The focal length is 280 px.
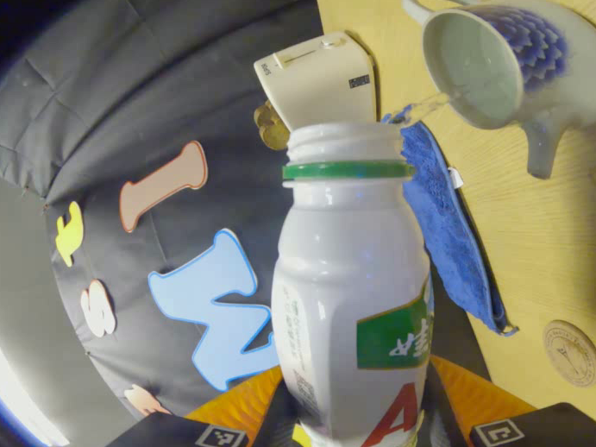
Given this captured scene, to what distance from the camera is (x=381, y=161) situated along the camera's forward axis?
76 mm

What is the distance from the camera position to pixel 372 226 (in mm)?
74

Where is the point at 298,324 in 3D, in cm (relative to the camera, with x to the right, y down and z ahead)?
(-0.1, 3.5, 8.0)

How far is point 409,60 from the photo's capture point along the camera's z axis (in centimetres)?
25.1

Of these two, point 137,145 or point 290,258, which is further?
point 137,145

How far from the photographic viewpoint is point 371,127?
7.6 cm

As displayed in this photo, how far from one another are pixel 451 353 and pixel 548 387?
281mm

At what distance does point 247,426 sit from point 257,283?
1.733ft

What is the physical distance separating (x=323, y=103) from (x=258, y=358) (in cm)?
60.8

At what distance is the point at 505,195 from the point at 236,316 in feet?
1.912

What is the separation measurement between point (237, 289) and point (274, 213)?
209 mm

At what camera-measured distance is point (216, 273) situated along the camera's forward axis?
24.21 inches

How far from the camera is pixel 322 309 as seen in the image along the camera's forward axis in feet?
0.239

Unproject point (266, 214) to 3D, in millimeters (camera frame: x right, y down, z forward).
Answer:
(-68, -23, 596)

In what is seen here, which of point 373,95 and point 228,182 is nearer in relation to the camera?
point 373,95

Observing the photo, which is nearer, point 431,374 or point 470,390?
point 470,390

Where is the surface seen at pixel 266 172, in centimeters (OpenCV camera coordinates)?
(-7.2, -13.0, 60.7)

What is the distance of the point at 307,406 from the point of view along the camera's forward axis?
0.087m

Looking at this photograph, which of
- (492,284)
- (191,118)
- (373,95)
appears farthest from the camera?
(191,118)

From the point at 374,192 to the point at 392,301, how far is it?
0.035m

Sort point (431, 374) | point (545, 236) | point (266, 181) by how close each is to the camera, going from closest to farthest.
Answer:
point (431, 374) → point (545, 236) → point (266, 181)

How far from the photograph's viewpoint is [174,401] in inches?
26.35

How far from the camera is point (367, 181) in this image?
2.92 inches
